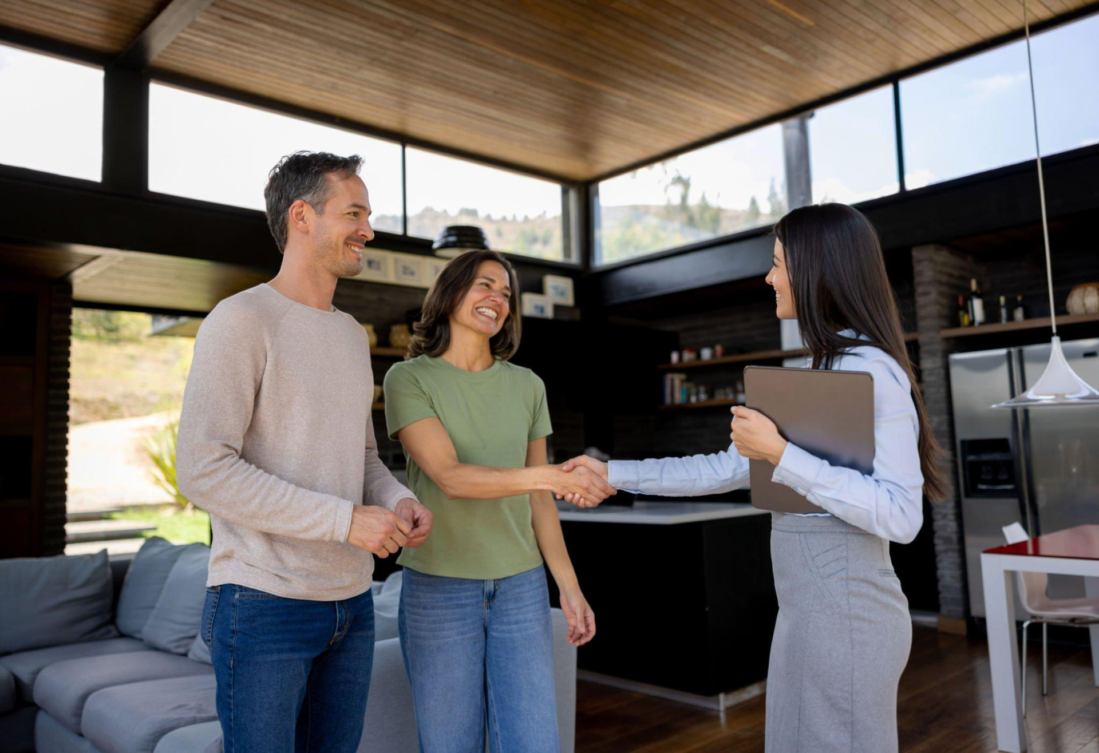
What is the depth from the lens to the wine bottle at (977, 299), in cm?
540.2
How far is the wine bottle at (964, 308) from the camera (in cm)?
552.0
